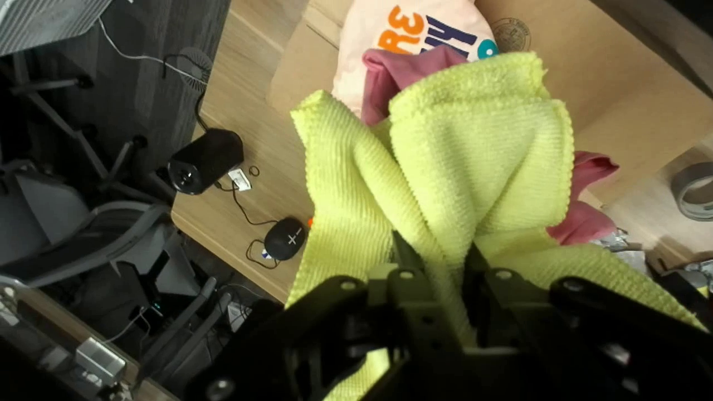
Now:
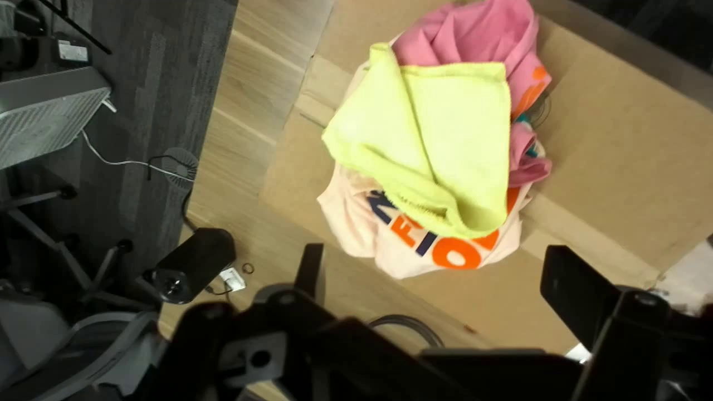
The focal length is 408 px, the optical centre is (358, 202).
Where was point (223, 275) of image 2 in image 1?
[231, 174]
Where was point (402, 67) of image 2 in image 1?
out of view
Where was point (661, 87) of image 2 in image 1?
[631, 33]
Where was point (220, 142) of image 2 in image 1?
[233, 45]
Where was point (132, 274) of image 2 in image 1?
[146, 169]
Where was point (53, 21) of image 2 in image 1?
out of view
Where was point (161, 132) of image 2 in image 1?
[177, 30]
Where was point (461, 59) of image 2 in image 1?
out of view
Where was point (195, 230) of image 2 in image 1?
[207, 130]
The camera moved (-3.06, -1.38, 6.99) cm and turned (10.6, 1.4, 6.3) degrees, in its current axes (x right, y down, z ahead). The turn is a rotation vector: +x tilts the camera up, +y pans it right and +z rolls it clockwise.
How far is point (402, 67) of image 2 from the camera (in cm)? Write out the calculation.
In image 1: out of view, so can't triangulate
Depth ≈ 37.2 cm
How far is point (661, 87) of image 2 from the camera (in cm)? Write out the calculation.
In image 1: (631, 33)
Lens distortion: small
Corrected for the turn = (631, 33) rotated by (-10.6, -1.4, -6.3) degrees = (586, 92)
Disparity in x = 586 − 661 = -75 px
Pixels from centre = 586 − 358 = 228 px
Depth = (focal length × move right − pixels from centre × move ahead) ÷ disparity = (408 × (-3.06) − 228 × 6.99) ÷ (-75) = (-1248.48 − 1593.72) ÷ (-75) = -2842.2 ÷ (-75) = 37.9 cm
